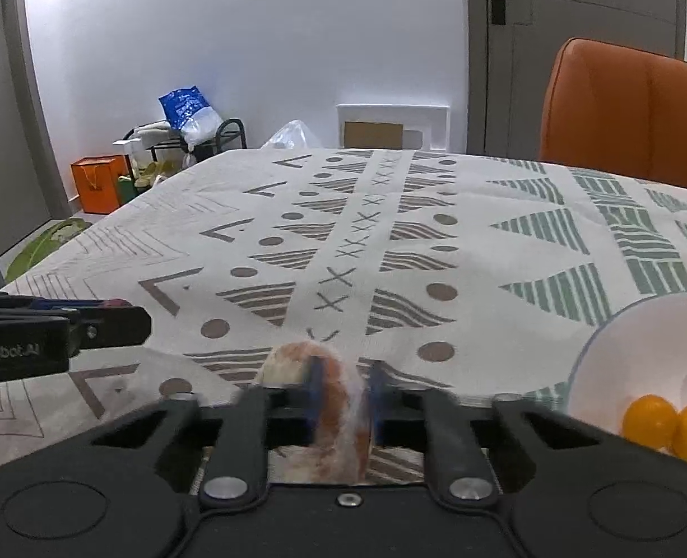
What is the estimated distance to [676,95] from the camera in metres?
0.51

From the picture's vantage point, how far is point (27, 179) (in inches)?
80.13

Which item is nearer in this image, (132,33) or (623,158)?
(623,158)

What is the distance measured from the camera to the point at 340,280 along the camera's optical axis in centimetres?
25.1

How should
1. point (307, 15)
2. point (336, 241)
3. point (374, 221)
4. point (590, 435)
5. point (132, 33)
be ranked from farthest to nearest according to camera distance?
point (132, 33), point (307, 15), point (374, 221), point (336, 241), point (590, 435)

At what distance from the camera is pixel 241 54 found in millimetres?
1617

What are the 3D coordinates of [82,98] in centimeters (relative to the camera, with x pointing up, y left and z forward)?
(107.4, 157.9, 198.7)

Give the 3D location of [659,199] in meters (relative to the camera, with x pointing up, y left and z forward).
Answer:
(0.079, -0.325, 0.334)

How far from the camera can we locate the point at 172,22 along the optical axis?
5.255ft

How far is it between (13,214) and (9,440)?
264.3cm

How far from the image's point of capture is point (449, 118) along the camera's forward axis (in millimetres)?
1505

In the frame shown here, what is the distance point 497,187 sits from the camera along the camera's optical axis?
35.8 cm

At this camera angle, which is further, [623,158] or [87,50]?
[87,50]

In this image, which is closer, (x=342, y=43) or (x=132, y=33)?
(x=342, y=43)

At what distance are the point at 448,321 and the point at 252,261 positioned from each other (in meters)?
0.14

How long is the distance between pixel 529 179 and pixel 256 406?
37.8 centimetres

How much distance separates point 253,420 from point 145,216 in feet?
1.17

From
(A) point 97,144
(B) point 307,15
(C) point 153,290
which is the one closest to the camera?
(C) point 153,290

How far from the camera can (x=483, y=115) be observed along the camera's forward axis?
1469 millimetres

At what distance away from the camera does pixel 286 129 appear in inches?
62.54

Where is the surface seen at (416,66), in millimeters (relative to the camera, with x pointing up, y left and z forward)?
(819, -281, 1449)

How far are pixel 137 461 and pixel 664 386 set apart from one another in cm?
21.0

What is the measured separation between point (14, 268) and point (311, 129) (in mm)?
1778
